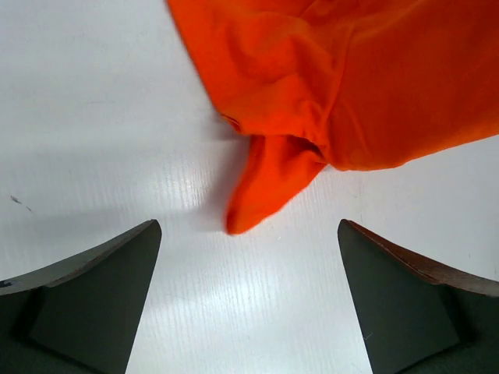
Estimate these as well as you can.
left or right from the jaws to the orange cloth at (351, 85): right
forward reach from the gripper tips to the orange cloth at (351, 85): 14.5 centimeters
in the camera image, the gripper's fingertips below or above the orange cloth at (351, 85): below
